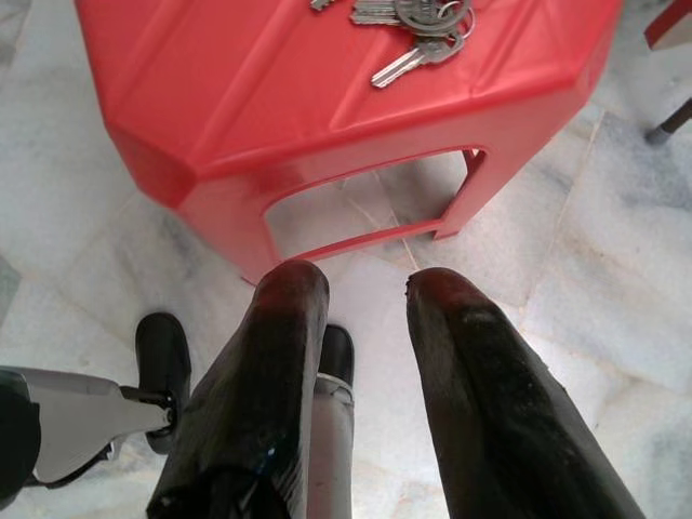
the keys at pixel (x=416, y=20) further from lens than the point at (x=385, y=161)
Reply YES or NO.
NO

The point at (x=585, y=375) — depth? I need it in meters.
0.621 m

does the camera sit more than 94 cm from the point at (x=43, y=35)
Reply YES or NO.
NO

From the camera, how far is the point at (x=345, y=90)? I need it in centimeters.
19.8 cm

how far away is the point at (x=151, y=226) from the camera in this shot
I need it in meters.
0.634 m

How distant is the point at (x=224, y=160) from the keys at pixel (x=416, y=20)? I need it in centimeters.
11.0 cm

